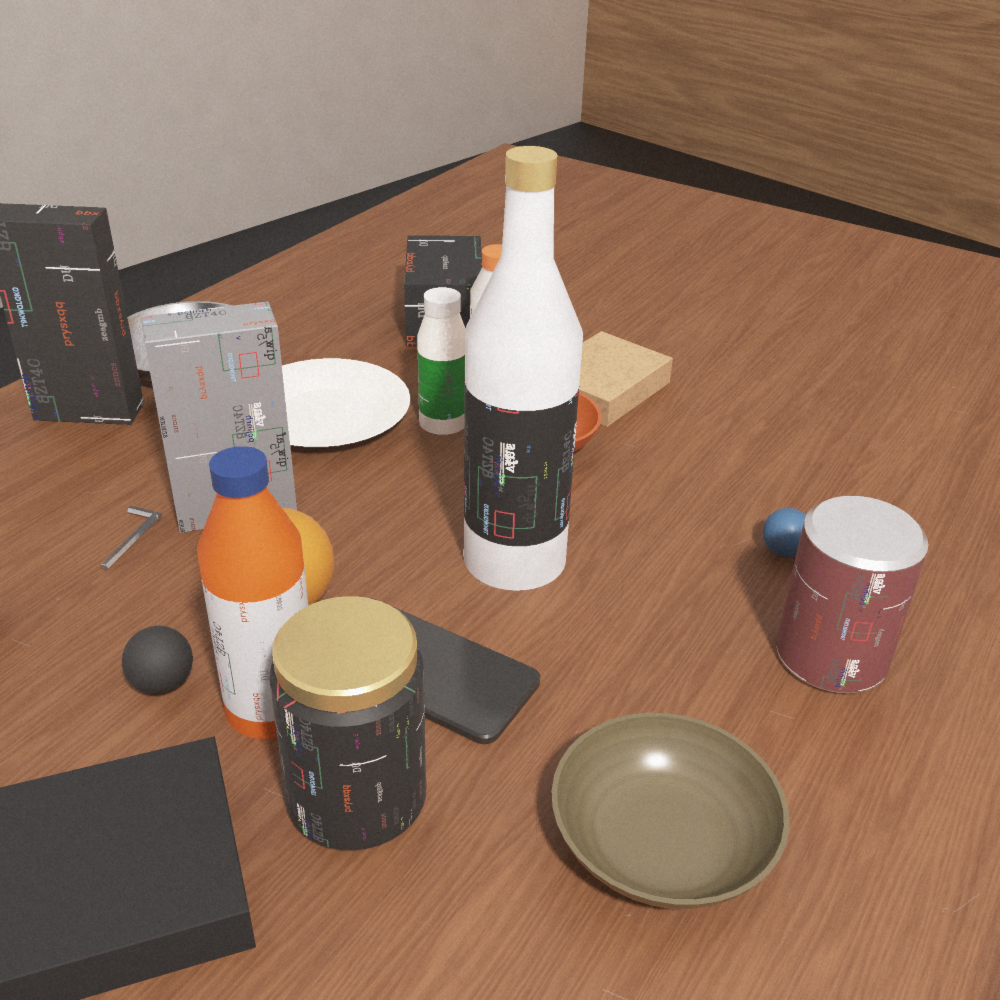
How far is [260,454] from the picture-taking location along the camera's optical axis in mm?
590

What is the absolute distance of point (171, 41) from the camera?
3176 millimetres

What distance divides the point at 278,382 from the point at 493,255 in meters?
0.26

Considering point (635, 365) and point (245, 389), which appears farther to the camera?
point (635, 365)

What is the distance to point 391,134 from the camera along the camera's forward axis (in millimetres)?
3933

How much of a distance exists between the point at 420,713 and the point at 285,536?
0.401ft

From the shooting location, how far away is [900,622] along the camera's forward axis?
683mm

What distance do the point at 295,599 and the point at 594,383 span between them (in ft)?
1.42

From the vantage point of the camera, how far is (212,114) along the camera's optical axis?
3373 millimetres

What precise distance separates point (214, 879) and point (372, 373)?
547 millimetres

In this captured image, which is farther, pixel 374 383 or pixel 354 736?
pixel 374 383

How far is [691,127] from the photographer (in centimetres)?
430.5

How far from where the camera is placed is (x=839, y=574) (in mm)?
657

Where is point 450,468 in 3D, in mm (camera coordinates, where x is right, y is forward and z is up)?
(-41, 908, 26)

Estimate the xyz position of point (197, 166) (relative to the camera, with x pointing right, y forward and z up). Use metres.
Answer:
(-0.939, 3.412, 1.035)

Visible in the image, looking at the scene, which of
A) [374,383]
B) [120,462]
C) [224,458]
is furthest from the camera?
[374,383]

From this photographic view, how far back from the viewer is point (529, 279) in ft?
2.18
